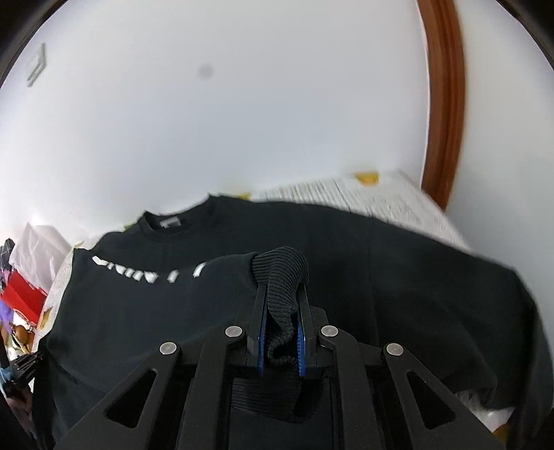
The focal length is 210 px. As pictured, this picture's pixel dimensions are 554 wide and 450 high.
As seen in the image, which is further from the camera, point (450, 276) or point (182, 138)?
point (182, 138)

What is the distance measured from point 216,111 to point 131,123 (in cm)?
17.0

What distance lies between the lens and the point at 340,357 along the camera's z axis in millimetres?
61

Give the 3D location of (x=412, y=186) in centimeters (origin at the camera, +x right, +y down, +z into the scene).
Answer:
(24.8, -9.6, 34.3)

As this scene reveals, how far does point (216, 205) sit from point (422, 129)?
431 millimetres

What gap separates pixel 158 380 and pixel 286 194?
35.8cm

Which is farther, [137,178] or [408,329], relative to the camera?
[137,178]

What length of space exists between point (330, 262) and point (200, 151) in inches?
11.52

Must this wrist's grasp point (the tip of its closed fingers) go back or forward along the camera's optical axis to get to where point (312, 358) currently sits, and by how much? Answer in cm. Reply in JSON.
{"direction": "back", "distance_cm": 6.3}

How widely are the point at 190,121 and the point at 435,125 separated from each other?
0.45 metres

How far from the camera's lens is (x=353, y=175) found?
396 millimetres

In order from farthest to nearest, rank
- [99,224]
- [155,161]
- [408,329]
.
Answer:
1. [99,224]
2. [155,161]
3. [408,329]

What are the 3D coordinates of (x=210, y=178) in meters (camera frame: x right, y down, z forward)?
(-0.135, -0.111, 0.385)

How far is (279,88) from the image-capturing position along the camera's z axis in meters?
0.28

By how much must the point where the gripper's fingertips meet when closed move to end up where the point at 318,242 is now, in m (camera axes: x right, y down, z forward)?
(0.044, -0.029, 0.126)

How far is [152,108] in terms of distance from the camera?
27.3 centimetres

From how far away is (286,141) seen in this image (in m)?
0.35

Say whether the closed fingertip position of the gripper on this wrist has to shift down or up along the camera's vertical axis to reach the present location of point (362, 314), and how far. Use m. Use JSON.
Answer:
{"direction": "down", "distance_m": 0.035}

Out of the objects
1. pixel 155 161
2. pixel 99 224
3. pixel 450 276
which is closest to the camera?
pixel 450 276

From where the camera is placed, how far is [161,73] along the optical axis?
233 mm

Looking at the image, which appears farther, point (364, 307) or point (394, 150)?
point (394, 150)

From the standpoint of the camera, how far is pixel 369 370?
0.200ft

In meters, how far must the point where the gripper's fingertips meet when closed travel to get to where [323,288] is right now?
0.09

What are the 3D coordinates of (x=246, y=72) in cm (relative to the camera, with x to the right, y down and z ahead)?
(-5.5, -25.8, 25.9)

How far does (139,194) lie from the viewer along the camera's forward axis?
1.264 feet

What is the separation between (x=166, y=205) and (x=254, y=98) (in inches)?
11.19

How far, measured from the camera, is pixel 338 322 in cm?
18.0
